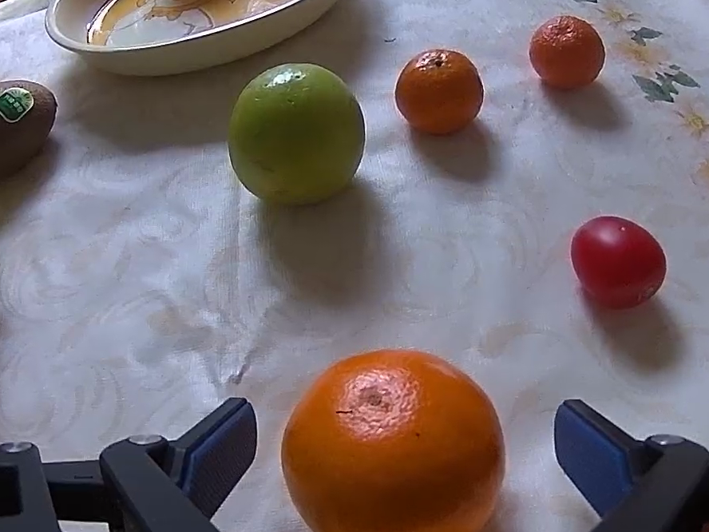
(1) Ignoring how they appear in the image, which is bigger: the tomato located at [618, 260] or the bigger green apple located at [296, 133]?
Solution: The bigger green apple
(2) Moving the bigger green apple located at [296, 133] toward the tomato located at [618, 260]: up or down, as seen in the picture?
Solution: Down
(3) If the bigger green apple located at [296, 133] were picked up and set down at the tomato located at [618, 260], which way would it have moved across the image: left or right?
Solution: Right
